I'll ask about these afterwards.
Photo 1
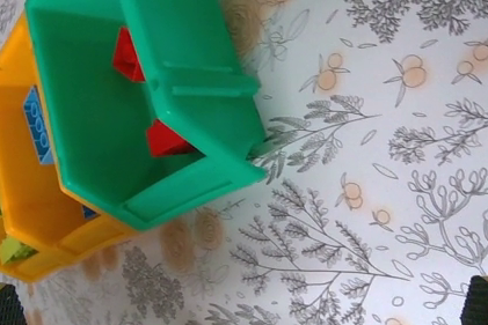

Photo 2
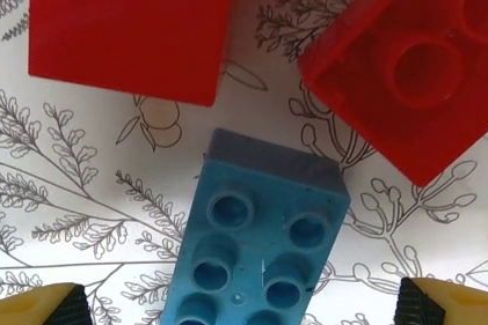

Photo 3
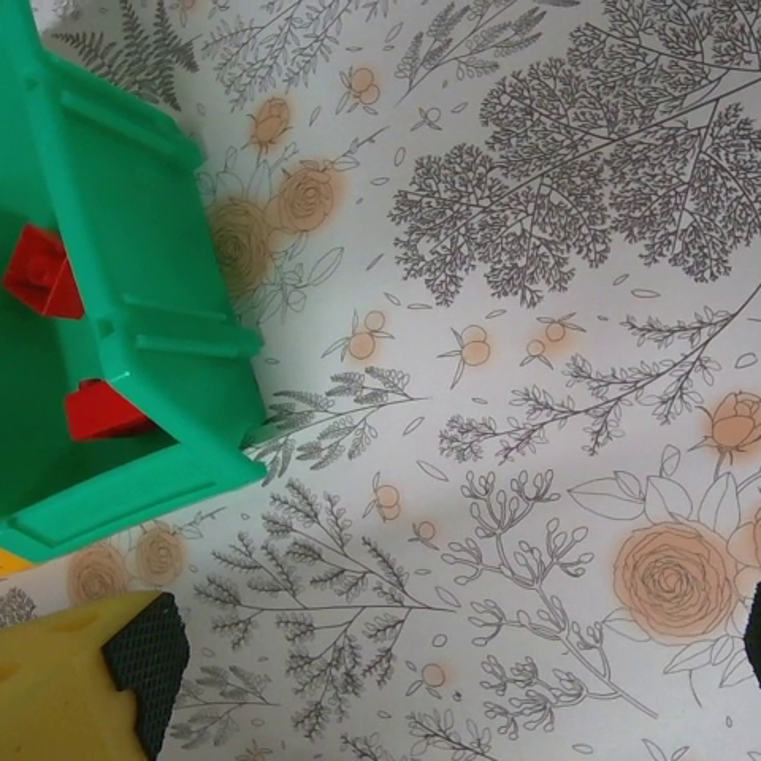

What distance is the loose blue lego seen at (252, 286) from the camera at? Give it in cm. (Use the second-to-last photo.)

10.4 centimeters

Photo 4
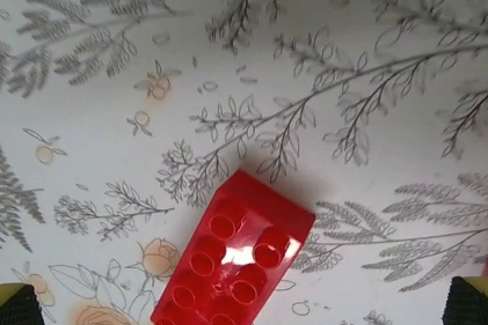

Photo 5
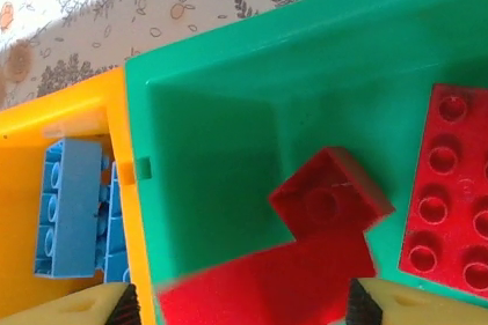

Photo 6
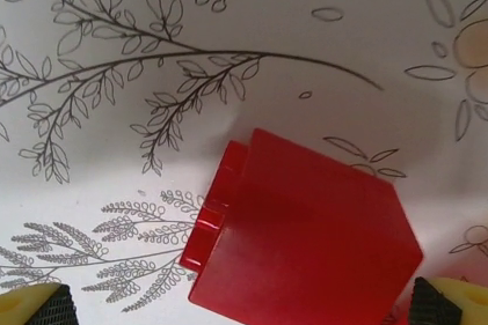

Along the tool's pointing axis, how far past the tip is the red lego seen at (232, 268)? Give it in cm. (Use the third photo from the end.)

4.4 centimeters

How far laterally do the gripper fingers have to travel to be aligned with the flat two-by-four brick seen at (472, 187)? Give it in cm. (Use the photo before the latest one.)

right 7.1 centimeters

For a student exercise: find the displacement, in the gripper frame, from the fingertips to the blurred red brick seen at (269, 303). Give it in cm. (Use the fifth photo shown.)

right 0.6 centimeters, down 0.5 centimeters, forward 0.4 centimeters

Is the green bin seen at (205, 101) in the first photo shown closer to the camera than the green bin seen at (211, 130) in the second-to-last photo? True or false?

false

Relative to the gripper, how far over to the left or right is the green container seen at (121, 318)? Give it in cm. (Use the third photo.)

left 10.4 centimeters

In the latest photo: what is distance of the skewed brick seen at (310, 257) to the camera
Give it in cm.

9.0 centimeters

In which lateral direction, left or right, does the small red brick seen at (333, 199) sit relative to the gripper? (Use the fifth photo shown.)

right

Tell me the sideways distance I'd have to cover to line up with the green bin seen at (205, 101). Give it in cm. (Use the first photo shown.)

left 1.7 centimeters

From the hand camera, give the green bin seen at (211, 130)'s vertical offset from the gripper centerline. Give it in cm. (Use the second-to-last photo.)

up 0.6 centimeters

